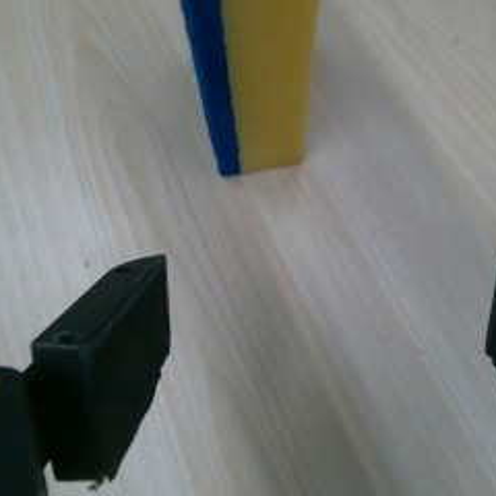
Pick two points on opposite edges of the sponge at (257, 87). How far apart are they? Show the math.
Actual span ≈ 3.4 cm
Edges: (201, 87), (308, 87)
Apparent span = 308 − 201 = 107 px
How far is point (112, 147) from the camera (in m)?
0.185
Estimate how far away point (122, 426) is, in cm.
7.4
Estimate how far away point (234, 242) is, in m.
0.171
